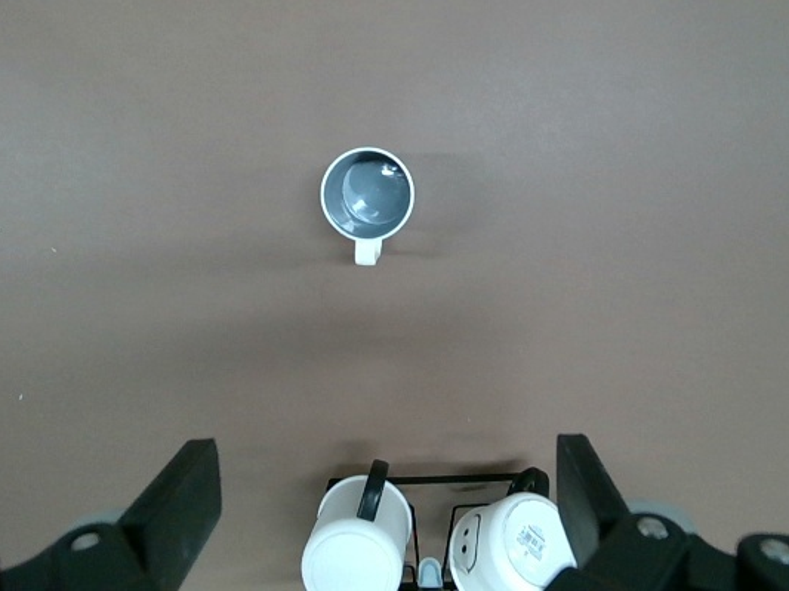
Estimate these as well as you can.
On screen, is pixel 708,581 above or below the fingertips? below
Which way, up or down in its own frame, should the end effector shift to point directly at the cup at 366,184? up
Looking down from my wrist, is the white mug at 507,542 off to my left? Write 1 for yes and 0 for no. 0
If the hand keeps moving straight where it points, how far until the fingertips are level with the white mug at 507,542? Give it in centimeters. 28 cm
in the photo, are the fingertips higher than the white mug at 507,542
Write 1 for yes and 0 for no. 1
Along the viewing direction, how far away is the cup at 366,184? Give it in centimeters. 59 cm
